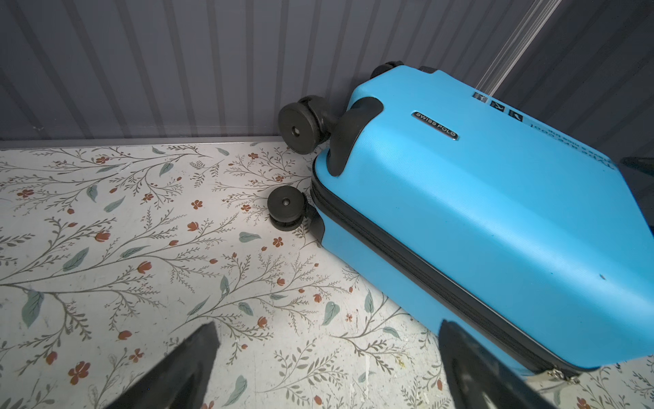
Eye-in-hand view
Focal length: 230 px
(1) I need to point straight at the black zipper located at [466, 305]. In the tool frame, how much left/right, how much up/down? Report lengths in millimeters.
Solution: right by 142 mm / down by 100 mm
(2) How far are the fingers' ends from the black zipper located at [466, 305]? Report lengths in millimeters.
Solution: approximately 201 mm
